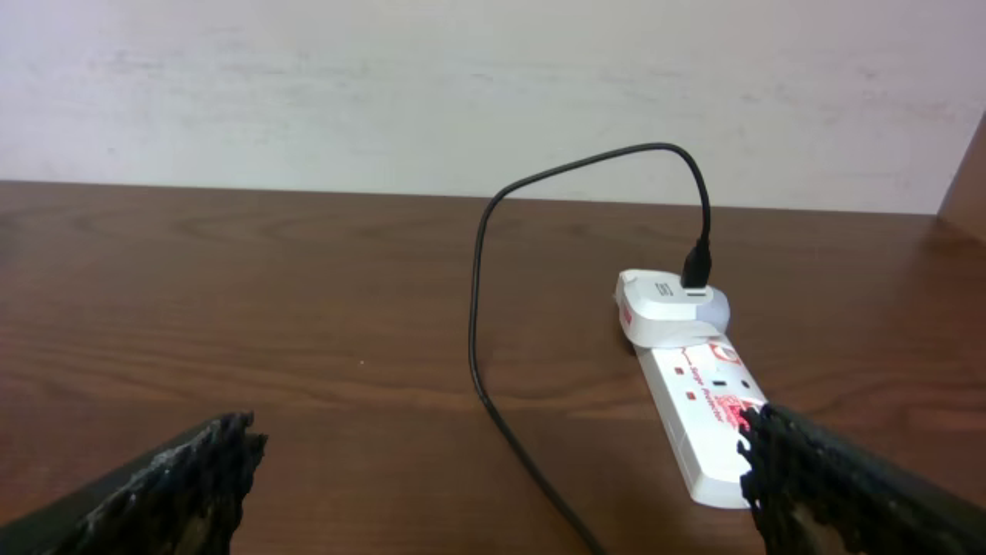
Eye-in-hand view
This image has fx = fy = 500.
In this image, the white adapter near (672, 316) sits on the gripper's right.
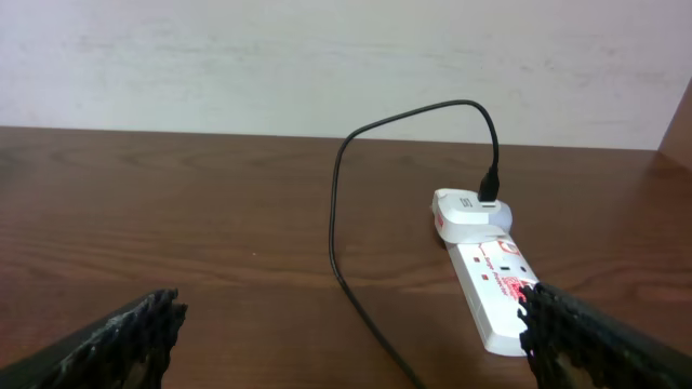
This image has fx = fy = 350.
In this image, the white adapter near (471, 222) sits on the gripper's right.
